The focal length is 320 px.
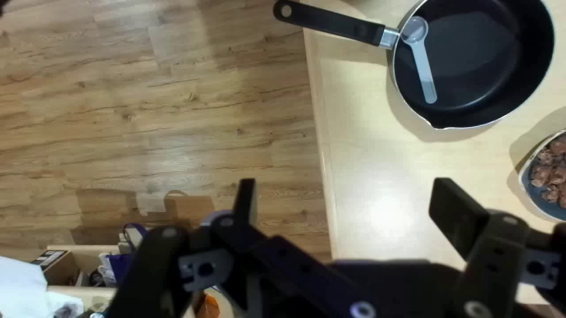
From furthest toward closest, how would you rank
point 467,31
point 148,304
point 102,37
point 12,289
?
1. point 12,289
2. point 102,37
3. point 467,31
4. point 148,304

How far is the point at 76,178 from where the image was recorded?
1.846 metres

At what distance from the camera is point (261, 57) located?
4.536 feet

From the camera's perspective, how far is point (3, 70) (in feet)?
5.490

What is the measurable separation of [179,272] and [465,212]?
0.111 m

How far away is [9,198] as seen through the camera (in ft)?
6.614

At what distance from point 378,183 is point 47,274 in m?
1.865

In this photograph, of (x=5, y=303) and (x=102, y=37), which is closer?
(x=102, y=37)

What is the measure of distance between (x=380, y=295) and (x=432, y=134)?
0.561 meters

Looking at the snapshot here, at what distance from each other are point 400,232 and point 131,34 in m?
1.417

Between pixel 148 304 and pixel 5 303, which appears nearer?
pixel 148 304

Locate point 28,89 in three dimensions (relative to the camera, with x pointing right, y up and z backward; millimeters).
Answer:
(-1331, 370, -1687)

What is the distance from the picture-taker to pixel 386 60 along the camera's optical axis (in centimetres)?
55.2

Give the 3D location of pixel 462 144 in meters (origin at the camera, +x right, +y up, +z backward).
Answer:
(0.316, 0.029, -0.580)

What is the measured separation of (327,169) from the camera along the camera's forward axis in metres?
0.649

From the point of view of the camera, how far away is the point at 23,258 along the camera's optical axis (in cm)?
220.1

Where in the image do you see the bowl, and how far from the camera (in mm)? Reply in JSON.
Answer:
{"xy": [541, 204], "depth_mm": 575}

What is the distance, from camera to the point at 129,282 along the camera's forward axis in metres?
0.086
